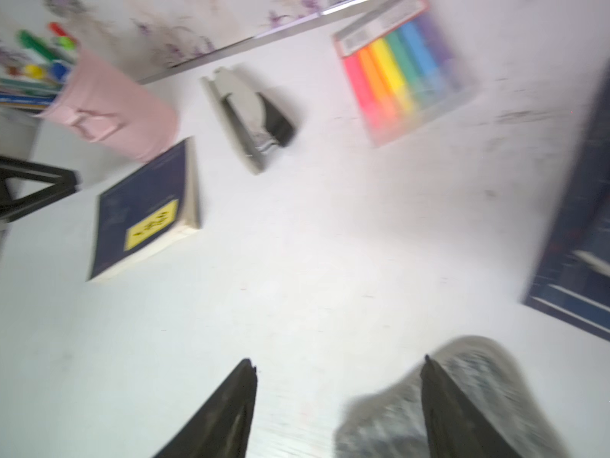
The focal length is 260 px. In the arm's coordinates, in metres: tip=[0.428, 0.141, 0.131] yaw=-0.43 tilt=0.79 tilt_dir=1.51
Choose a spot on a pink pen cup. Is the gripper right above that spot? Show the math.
Pink pen cup: at (103, 105)
Spot straight below the gripper: (383, 335)
Gap right in the picture ≈ -0.293 m
Gap up in the picture ≈ 0.223 m
Picture right, in the arm's axes = (cos(yaw), sin(yaw)) = (cos(-0.43), sin(-0.43)) = (0.909, -0.417)
Picture up, in the arm's axes = (-sin(yaw), cos(yaw)) = (0.417, 0.909)
Move = gap right * picture right + gap up * picture up = -0.293 * (0.909, -0.417) + 0.223 * (0.417, 0.909) = (-0.173, 0.325) m
Target = tip + move = (0.428, 0.141) + (-0.173, 0.325) = (0.255, 0.466) m
Length of the move = sqrt((-0.173)^2 + 0.325^2) = 0.368 m
Lined up (within 0.02 m)? 0.368 >= 0.02, so no
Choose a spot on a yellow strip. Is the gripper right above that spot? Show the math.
Yellow strip: at (382, 54)
Spot straight below the gripper: (383, 335)
Gap right in the picture ≈ 0.013 m
Gap up in the picture ≈ 0.239 m
Picture right, in the arm's axes = (cos(yaw), sin(yaw)) = (cos(-0.43), sin(-0.43)) = (0.909, -0.417)
Picture up, in the arm's axes = (-sin(yaw), cos(yaw)) = (0.417, 0.909)
Move = gap right * picture right + gap up * picture up = 0.013 * (0.909, -0.417) + 0.239 * (0.417, 0.909) = (0.111, 0.212) m
Target = tip + move = (0.428, 0.141) + (0.111, 0.212) = (0.539, 0.353) m
Length of the move = sqrt(0.111^2 + 0.212^2) = 0.239 m
Lined up (within 0.02 m)? 0.239 >= 0.02, so no
